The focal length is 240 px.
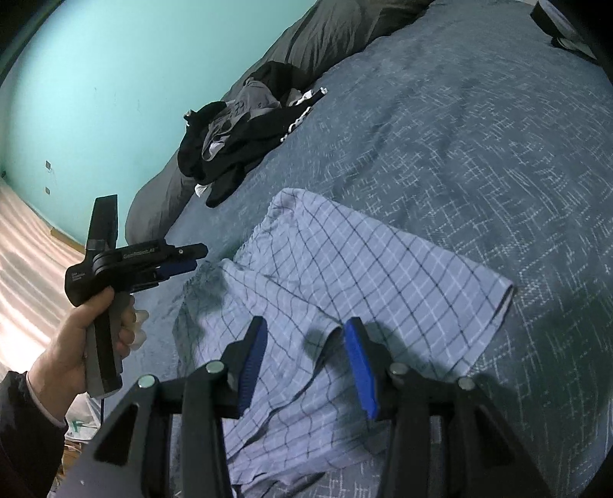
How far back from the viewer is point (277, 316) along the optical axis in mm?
173

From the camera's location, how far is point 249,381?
0.081m

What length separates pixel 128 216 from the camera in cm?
99.6

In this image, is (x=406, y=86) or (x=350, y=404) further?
(x=406, y=86)

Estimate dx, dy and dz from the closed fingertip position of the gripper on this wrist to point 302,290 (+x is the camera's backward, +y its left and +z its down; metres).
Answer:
(-0.046, 0.003, -0.016)

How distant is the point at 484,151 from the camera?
0.390 feet

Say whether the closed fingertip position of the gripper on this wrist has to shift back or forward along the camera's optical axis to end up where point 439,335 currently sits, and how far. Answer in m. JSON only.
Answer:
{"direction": "back", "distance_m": 0.030}

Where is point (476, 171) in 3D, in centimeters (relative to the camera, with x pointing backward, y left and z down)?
(-12.1, -11.6, -6.3)

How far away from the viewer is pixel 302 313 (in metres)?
0.156

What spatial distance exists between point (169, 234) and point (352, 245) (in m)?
0.947

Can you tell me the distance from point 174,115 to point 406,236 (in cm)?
122.8

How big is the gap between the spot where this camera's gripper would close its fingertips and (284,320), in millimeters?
40

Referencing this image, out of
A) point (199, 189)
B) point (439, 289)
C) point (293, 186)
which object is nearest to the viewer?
point (439, 289)

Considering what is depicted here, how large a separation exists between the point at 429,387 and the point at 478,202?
0.112 metres

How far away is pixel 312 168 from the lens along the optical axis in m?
0.277

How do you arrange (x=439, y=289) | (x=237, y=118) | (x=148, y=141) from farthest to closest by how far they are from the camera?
1. (x=148, y=141)
2. (x=237, y=118)
3. (x=439, y=289)

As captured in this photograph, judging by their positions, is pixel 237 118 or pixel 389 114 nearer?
pixel 389 114

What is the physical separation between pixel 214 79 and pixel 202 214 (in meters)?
0.708

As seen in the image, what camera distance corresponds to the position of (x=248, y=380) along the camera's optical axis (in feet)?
0.263

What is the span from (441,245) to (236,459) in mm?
216

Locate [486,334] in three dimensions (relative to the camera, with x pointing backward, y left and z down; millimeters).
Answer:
(-83, -85, 33)

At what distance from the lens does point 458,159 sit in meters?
0.134

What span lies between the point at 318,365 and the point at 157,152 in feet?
4.411

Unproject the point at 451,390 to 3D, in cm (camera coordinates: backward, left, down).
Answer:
(-6.3, -5.2, 4.5)

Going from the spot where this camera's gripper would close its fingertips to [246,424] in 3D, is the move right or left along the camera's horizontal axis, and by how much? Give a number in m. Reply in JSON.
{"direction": "left", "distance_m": 0.046}

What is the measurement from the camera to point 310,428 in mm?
117

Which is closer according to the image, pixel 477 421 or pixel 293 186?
pixel 477 421
